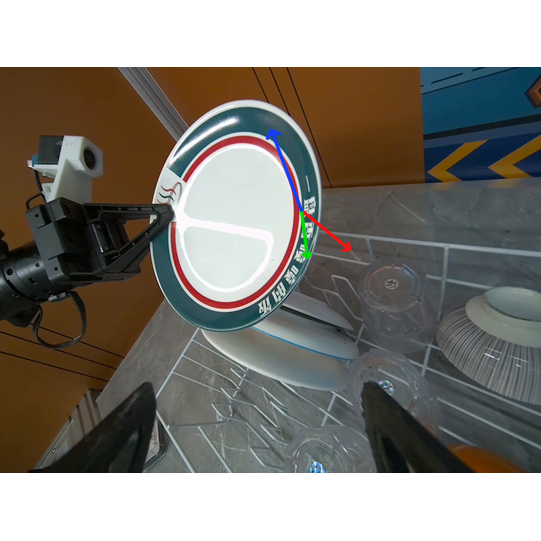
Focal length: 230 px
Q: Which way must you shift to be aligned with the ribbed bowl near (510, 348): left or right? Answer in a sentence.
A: With the gripper as reference, the ribbed bowl near (510, 348) sits to the right.
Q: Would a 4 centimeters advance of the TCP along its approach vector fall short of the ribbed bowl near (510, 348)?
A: yes
